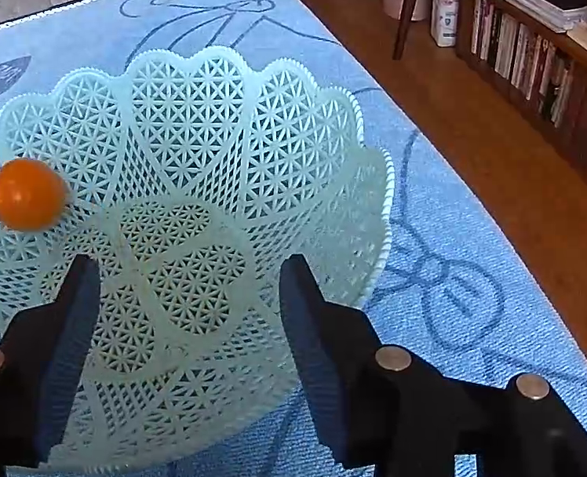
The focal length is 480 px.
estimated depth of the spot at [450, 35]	175 cm
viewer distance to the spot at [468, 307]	20 cm
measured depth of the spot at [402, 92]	159 cm
